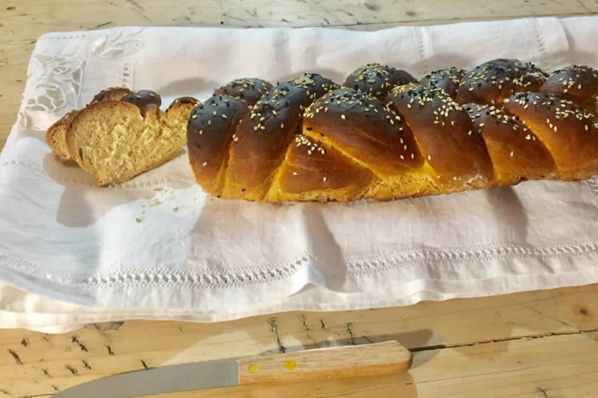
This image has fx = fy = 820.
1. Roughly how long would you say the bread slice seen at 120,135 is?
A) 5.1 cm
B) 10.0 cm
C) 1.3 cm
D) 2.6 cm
B
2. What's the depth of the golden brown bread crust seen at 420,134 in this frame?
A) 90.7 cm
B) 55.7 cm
B
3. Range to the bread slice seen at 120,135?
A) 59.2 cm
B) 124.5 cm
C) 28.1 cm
A
